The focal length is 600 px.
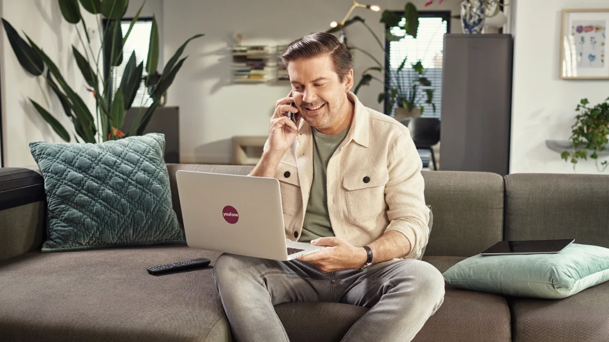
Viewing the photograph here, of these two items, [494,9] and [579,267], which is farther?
[494,9]

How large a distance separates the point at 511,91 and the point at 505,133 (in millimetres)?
268

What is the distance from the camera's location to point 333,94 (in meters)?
1.85

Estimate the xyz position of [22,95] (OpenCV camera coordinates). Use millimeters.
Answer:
(-1709, -460, 3731)

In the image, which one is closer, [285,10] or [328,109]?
[328,109]

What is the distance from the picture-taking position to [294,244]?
167 centimetres

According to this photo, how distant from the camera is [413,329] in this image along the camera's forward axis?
1511 millimetres

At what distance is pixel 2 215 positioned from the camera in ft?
6.83

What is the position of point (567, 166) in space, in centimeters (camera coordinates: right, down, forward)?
(165, -3, 374)

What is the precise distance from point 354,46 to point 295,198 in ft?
20.8

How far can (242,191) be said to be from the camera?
1.55 m

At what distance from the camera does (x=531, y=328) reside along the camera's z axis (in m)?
1.59

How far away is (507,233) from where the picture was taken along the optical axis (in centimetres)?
221

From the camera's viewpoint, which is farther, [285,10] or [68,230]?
[285,10]

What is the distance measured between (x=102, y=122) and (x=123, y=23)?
19.1 feet

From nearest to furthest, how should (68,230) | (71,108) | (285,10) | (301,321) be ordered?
(301,321) < (68,230) < (71,108) < (285,10)

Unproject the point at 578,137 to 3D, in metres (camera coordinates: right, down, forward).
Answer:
(1.66, -0.20, 3.60)

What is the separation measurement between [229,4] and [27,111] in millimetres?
4916

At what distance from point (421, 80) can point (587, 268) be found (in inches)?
210

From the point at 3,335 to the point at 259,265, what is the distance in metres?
0.68

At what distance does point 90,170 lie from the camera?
2.25m

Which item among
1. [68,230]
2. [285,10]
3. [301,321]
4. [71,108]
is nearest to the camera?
[301,321]

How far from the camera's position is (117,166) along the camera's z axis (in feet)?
7.47
